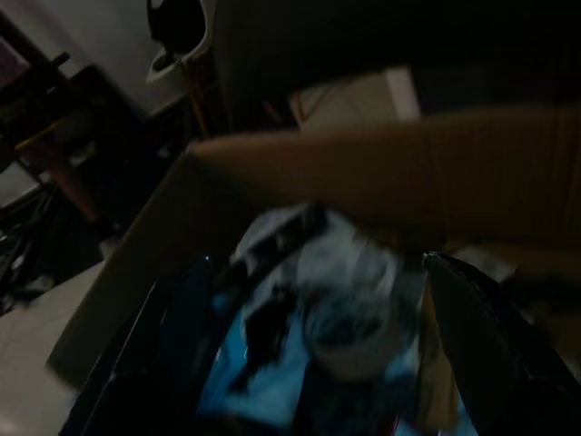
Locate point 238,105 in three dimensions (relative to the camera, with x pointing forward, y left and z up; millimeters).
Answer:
(538, 76, 156)

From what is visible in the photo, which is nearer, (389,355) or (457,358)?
(457,358)

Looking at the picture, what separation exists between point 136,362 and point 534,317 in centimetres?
36.2

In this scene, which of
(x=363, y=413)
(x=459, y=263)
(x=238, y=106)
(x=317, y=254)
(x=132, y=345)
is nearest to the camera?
(x=132, y=345)

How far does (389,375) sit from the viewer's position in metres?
0.287

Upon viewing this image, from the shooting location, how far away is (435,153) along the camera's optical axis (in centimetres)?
33.8

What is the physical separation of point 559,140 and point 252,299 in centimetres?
28.8

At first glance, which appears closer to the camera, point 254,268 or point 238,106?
point 254,268

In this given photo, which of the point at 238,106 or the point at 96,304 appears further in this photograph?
the point at 238,106

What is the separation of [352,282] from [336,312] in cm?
3.5

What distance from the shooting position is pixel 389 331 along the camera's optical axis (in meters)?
0.287

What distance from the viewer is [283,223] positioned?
1.443ft

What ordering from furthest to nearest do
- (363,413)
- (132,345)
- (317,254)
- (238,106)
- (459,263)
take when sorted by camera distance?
(238,106) → (317,254) → (363,413) → (459,263) → (132,345)

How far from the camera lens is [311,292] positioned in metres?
0.350

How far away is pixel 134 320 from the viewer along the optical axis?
0.076 metres

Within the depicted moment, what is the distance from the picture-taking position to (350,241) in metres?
0.372

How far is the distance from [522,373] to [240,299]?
0.276 meters

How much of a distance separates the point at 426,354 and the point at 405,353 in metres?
0.018

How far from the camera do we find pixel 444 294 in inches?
3.84

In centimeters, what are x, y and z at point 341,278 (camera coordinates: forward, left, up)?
(34.5, -4.8, -6.0)

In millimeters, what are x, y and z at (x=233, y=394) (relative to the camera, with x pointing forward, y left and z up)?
(284, 44, -139)

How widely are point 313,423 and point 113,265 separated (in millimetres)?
273

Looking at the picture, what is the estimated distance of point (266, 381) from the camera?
0.284 meters
